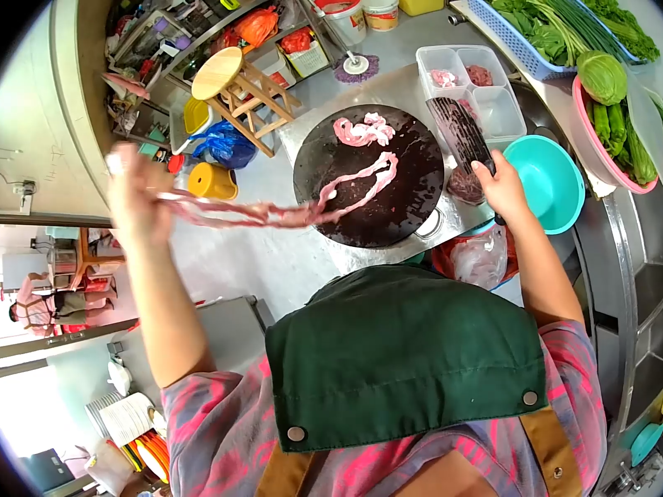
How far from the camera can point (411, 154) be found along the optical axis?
52.2 cm

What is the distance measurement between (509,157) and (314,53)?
128.0 cm

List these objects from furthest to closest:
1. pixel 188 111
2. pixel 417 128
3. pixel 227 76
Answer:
pixel 188 111, pixel 227 76, pixel 417 128

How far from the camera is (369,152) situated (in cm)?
54.3

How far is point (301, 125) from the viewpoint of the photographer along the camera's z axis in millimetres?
636

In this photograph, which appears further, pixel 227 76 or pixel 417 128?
pixel 227 76

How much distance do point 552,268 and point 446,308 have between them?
215 mm

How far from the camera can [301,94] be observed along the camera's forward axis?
143.5 cm

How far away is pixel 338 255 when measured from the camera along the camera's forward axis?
1.418 meters

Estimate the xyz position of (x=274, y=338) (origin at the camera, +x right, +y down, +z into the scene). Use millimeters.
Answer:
(-54, 83, 223)

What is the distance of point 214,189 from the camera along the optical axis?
141.4cm

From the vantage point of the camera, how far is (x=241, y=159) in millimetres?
1460

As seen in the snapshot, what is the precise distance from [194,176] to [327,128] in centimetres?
123.6

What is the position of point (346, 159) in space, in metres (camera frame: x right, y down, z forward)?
(0.034, -0.206, 0.566)

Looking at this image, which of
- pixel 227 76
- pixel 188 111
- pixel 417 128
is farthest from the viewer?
pixel 188 111

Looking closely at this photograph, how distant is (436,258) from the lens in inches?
32.90

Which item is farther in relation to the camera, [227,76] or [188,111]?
[188,111]

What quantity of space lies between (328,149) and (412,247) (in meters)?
0.307

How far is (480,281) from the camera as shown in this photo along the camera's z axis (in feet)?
2.457

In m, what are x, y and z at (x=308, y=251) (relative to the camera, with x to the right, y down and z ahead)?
(-0.130, 0.015, 1.452)

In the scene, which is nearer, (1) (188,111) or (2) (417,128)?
(2) (417,128)

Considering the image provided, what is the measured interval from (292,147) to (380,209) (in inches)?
12.30

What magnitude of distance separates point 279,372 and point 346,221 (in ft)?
1.361
